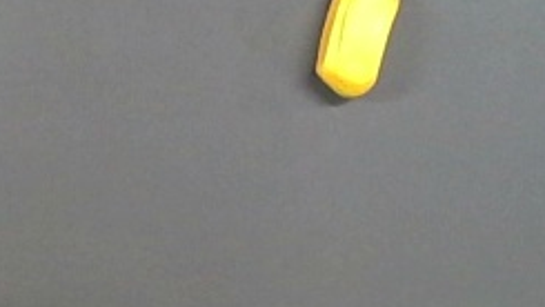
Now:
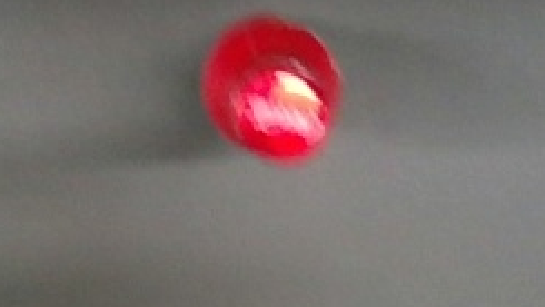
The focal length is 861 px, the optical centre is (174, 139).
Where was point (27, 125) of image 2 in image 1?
out of view
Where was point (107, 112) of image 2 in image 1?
out of view
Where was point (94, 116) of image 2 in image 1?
out of view
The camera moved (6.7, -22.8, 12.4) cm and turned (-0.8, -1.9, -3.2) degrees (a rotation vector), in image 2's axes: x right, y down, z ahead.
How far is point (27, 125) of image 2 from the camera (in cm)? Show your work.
In image 1: out of view, so can't triangulate
Depth by eye ≈ 43.5 cm
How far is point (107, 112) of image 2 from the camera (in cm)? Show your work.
In image 1: out of view, so can't triangulate
Depth by eye ≈ 43.2 cm
